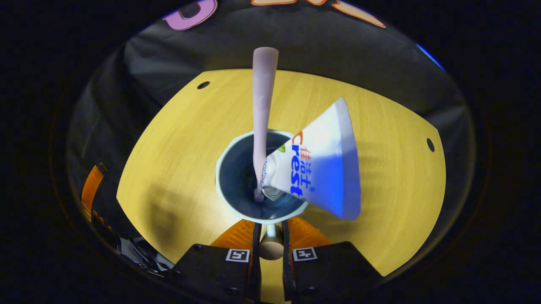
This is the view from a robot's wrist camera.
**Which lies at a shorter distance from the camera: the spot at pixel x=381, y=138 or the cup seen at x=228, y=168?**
the cup seen at x=228, y=168

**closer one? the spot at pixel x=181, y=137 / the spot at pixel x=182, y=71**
the spot at pixel x=181, y=137

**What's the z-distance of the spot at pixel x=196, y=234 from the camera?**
182 mm

